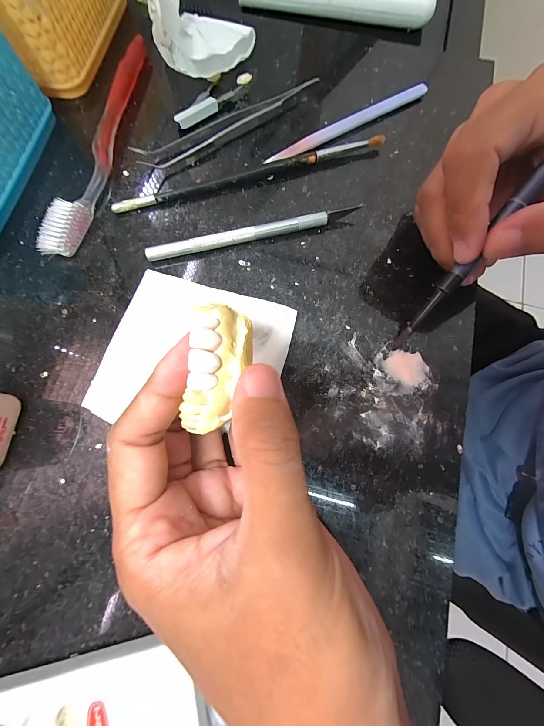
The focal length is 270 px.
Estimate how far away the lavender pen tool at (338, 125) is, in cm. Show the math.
Edges: (264, 164), (426, 87)
True size across the line of sight: about 12.9 cm
Apparent size = sqrt((426 - 264)^2 + (164 - 87)^2) = 179 px
Distance = focal length * true size / apparent size = 270 * 12.9 / 179 = 19.5 cm
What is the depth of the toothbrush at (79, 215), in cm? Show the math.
Edges: (145, 44), (40, 254)
True size across the line of sight: about 15.9 cm
Apparent size = sqrt((145 - 40)^2 + (254 - 44)^2) = 235 px
Distance = focal length * true size / apparent size = 270 * 15.9 / 235 = 18.3 cm
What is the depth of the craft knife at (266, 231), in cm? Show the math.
Edges: (145, 255), (356, 210)
True size across the line of sight: about 13.6 cm
Apparent size = sqrt((356 - 145)^2 + (255 - 210)^2) = 216 px
Distance = focal length * true size / apparent size = 270 * 13.6 / 216 = 17.0 cm
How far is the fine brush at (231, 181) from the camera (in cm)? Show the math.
Edges: (113, 211), (385, 140)
True size across the line of sight: about 19.0 cm
Apparent size = sqrt((385 - 113)^2 + (211 - 140)^2) = 281 px
Distance = focal length * true size / apparent size = 270 * 19.0 / 281 = 18.3 cm
